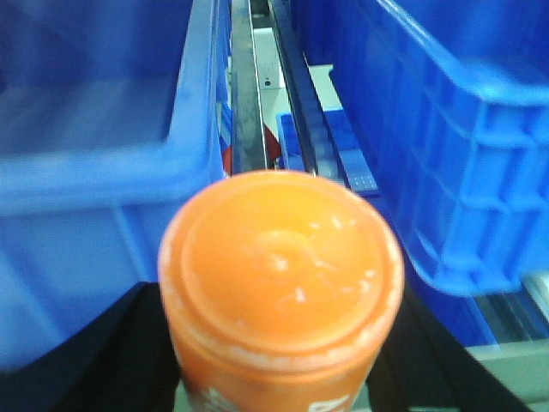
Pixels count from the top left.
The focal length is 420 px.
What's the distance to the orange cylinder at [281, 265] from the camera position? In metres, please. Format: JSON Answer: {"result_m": 0.077}
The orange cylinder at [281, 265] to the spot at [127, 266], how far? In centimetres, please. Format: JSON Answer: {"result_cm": 16.0}
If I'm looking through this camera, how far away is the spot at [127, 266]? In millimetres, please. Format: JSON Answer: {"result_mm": 217}
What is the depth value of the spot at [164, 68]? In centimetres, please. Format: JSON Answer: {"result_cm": 60.0}
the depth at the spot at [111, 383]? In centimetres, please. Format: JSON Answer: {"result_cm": 9.3}
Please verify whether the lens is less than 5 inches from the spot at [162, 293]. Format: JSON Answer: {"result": true}
